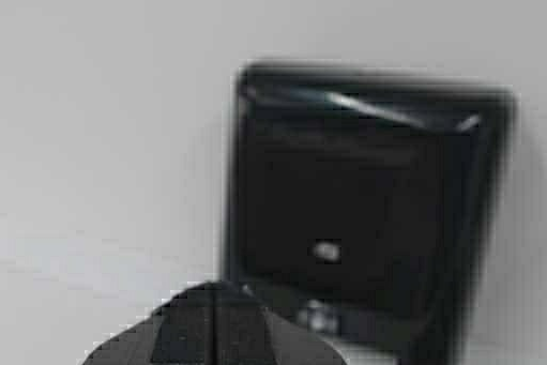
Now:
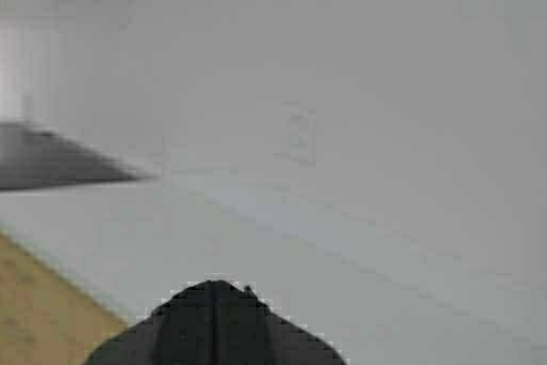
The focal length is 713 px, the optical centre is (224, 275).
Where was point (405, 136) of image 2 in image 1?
[13, 108]
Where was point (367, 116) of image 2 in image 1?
out of view
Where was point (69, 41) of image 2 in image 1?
out of view
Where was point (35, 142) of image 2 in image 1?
out of view
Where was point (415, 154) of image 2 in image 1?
[29, 128]
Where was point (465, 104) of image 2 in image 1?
[66, 65]
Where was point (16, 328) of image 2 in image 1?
out of view
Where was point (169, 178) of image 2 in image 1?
out of view
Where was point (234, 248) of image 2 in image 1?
out of view
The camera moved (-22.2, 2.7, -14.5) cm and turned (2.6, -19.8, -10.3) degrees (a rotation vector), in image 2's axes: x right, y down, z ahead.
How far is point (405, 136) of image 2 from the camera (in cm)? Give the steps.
Match in image 1: (13, 108)
Lens distortion: small
With the camera's turn undone = (13, 108) rotated by (-2.6, 19.8, 10.3) degrees = (294, 135)
Disparity in x = 294 - 405 = -111 px
Pixels from centre = 294 - 224 = 70 px
Depth = (focal length * move right - pixels from centre * move ahead) / disparity = (713 * (-22.2) - 70 * (-14.5)) / (-111) = (-15828.6 - (-1015)) / (-111) = -14813.6 / (-111) = 133.5 cm
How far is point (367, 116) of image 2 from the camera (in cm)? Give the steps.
Match in image 1: out of view, so can't triangulate
Estimated depth: about 138.8 cm
